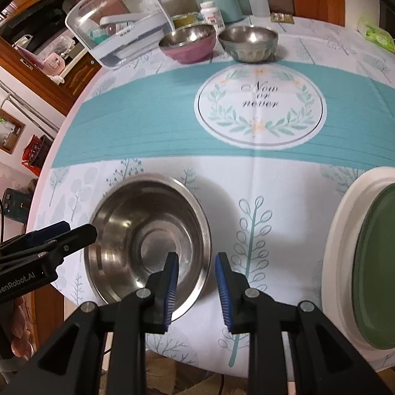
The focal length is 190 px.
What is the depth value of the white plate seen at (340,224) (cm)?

Roughly 13.7cm from the viewpoint.

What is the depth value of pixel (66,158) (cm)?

Roughly 35.3cm from the viewpoint.

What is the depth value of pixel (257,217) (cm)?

Roughly 18.4cm from the viewpoint.

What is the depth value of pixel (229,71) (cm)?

Roughly 27.3cm from the viewpoint.

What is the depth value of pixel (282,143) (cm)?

Roughly 20.1cm from the viewpoint.

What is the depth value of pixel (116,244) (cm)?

Roughly 19.7cm from the viewpoint.

